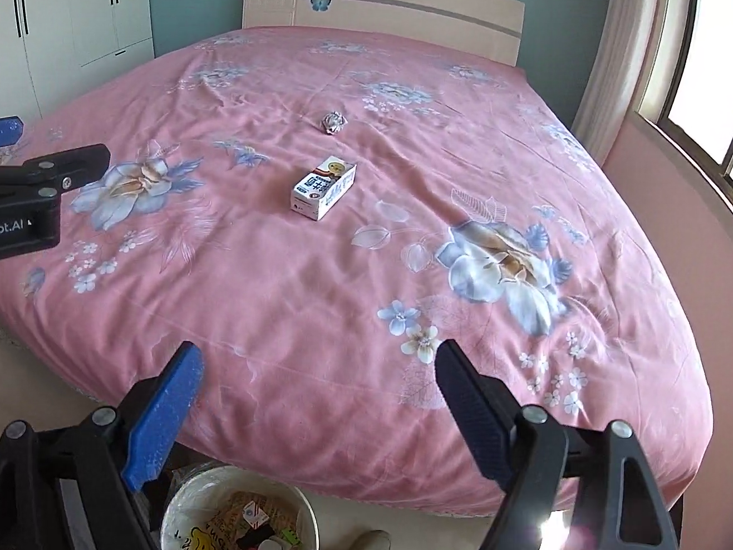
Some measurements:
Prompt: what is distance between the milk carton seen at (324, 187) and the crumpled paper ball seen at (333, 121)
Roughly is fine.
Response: 26 centimetres

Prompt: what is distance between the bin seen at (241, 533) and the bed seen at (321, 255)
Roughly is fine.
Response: 61 centimetres

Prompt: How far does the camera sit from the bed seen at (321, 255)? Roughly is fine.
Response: 42 centimetres

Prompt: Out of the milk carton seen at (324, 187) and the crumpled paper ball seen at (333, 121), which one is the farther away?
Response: the crumpled paper ball

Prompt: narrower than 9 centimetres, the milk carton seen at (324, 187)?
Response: yes

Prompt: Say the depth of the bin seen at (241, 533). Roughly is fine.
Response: 53 centimetres

